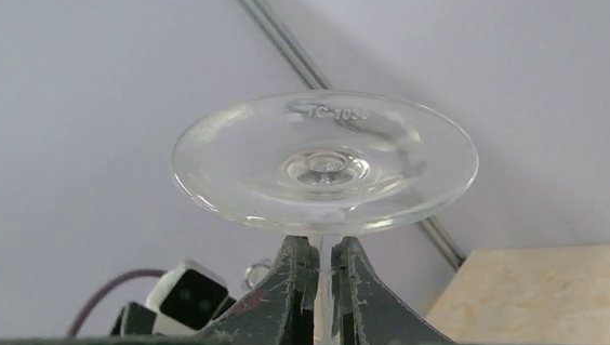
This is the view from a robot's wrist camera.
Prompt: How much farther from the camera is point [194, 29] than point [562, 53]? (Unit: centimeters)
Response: 28.4 cm

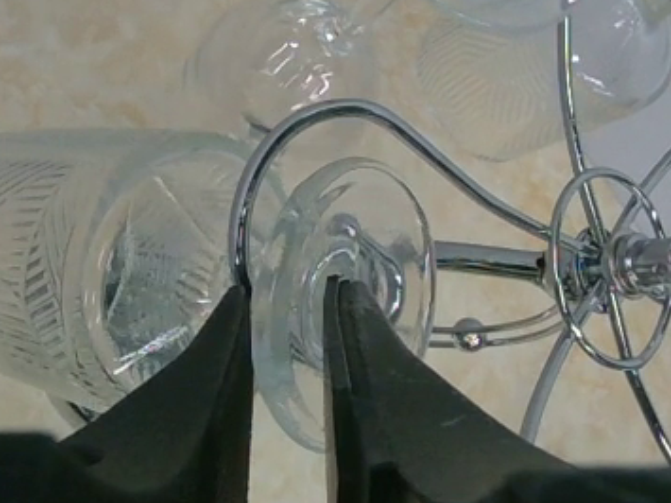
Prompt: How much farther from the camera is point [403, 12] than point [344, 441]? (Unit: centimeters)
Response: 55.5 cm

